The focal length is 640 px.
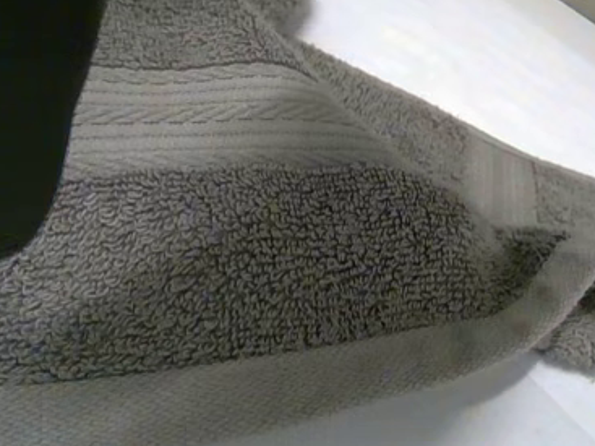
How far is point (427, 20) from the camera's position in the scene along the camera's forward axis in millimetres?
466

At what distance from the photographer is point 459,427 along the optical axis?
17.5 centimetres

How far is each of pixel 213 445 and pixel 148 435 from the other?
1.5cm

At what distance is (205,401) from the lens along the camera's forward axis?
0.151 meters

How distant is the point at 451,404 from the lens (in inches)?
7.07

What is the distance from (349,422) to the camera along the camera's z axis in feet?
0.540

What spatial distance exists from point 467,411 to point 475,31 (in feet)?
1.235

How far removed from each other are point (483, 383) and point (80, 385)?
0.369 feet

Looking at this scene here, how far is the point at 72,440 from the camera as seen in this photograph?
0.139 metres

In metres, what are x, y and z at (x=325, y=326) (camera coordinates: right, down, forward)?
(0.008, 0.027, 0.170)

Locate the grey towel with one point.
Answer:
[235,239]

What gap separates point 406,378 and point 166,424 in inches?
2.50

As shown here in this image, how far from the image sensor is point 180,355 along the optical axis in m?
0.154

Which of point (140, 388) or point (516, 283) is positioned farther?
point (516, 283)

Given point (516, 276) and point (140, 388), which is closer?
point (140, 388)

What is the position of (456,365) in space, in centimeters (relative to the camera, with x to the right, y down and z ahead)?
(4.5, 4.1, 17.9)

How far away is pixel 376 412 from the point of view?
16.9 centimetres
